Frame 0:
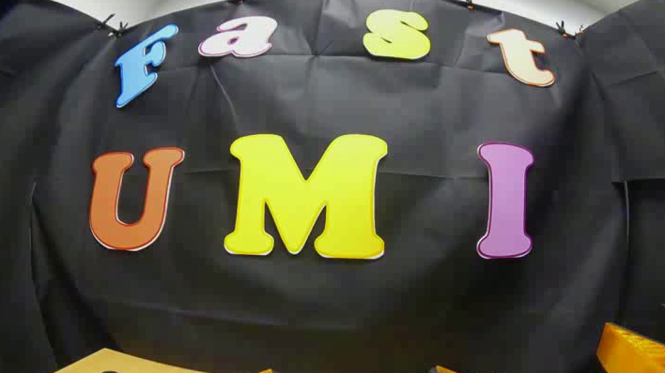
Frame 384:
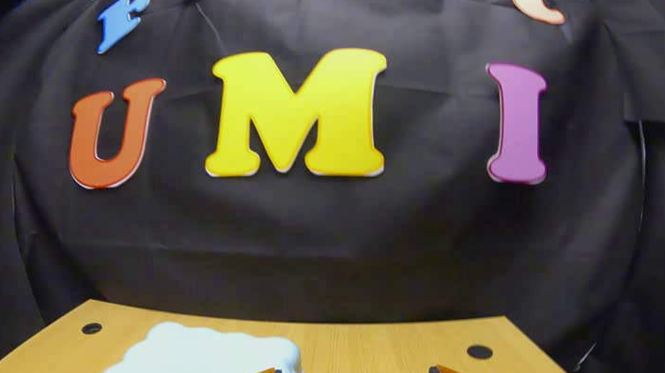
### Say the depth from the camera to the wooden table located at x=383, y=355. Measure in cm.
43.0cm

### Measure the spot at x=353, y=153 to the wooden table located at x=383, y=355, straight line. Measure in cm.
41.4cm

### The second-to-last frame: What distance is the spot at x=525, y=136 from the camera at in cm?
59.4cm

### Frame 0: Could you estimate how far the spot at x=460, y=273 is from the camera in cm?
52.7cm

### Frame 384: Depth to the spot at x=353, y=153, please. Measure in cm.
53.1cm

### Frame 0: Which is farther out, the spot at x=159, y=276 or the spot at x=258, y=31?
the spot at x=258, y=31

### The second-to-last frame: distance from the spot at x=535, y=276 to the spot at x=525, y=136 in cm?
37.3cm

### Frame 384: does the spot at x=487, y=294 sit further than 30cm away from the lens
yes

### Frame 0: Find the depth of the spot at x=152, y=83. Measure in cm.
66.5cm

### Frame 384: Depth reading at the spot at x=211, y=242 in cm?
53.3cm

